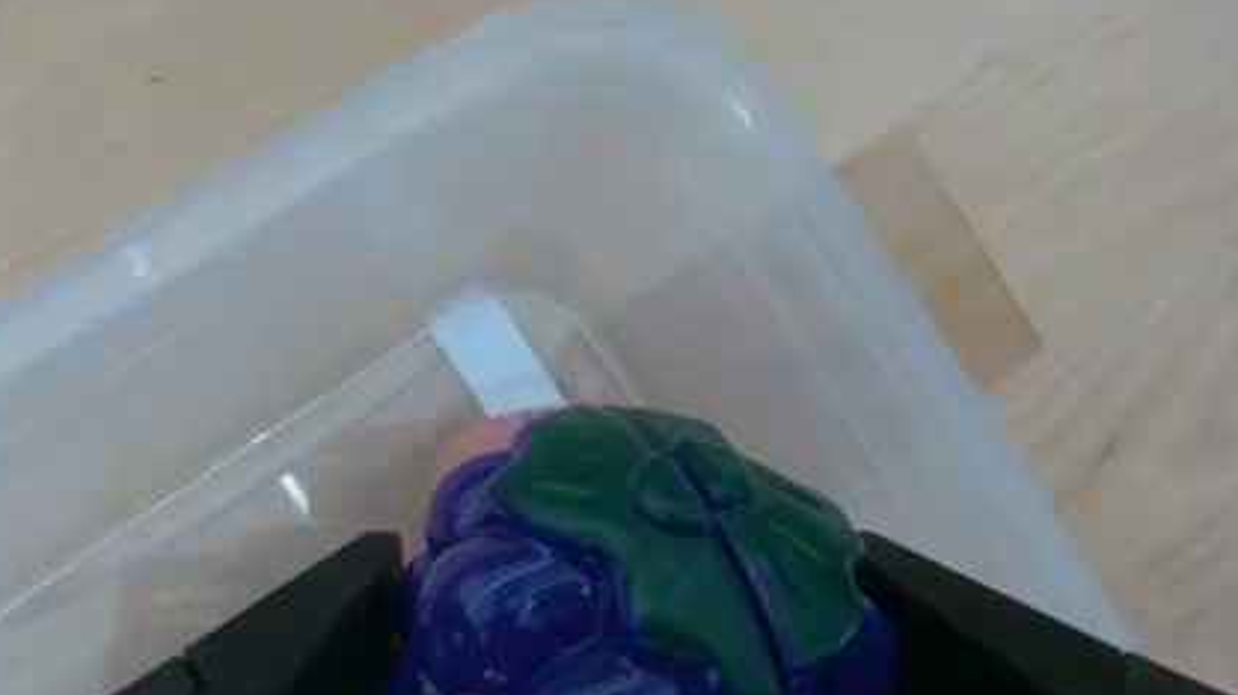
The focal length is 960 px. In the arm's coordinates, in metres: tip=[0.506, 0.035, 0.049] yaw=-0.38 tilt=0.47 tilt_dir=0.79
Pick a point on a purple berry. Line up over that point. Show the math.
Purple berry: pixel (636, 651)
Spot straight below the gripper: (628, 582)
Offset right in the image ≈ -0.009 m
Offset up in the image ≈ -0.002 m
Image right, in the arm's axes = (cos(yaw), sin(yaw)) = (cos(-0.38), sin(-0.38)) = (0.929, -0.371)
Image up, in the arm's axes = (-sin(yaw), cos(yaw)) = (0.371, 0.929)
Move = offset right × image right + offset up × image up = -0.009 × (0.929, -0.371) + (-0.002) × (0.371, 0.929) = (-0.009, 0.001) m
New position = tip + move = (0.506, 0.035) + (-0.009, 0.001) = (0.497, 0.036) m
Distance to move = √((-0.009)² + 0.001²) = 0.009 m
Lined up to begin with (within 0.02 m)? 0.009 < 0.02, so yes
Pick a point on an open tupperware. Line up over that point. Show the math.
Open tupperware: pixel (28, 438)
Spot straight below the gripper: (628, 582)
Offset right in the image ≈ -0.080 m
Offset up in the image ≈ 0.019 m
Image right, in the arm's axes = (cos(yaw), sin(yaw)) = (cos(-0.38), sin(-0.38)) = (0.929, -0.371)
Image up, in the arm's axes = (-sin(yaw), cos(yaw)) = (0.371, 0.929)
Move = offset right × image right + offset up × image up = -0.080 × (0.929, -0.371) + 0.019 × (0.371, 0.929) = (-0.067, 0.047) m
New position = tip + move = (0.506, 0.035) + (-0.067, 0.047) = (0.439, 0.082) m
Distance to move = √((-0.067)² + 0.047²) = 0.082 m
Lined up to begin with (within 0.02 m)? 0.082 ≥ 0.02, so no
